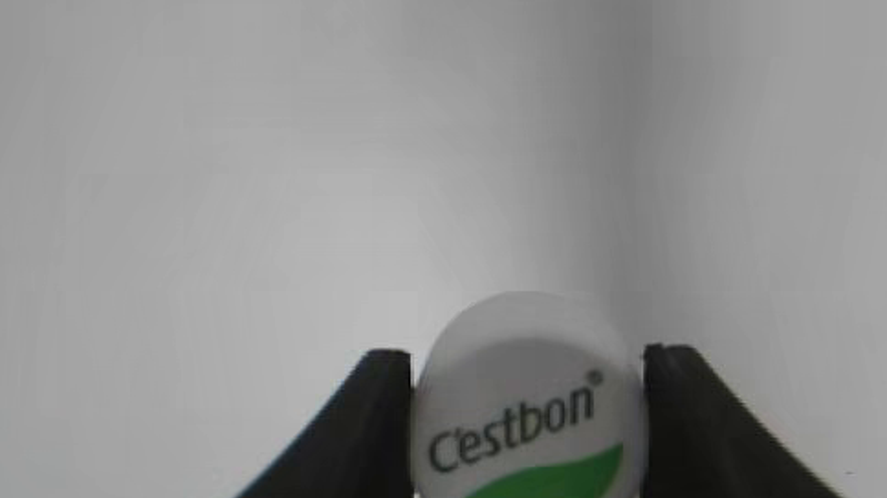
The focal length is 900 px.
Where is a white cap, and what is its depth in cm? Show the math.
Pixel: (528, 447)
Edge pixels: (411, 425), (646, 425)
Apparent size = 646 − 411 = 235 px
Physical size ≈ 2.8 cm
Distance = focal length × physical size ÷ apparent size = 900 × 2.8 ÷ 235 = 10.7 cm
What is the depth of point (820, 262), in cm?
29.7
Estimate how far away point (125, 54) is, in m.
0.27
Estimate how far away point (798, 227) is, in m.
0.29
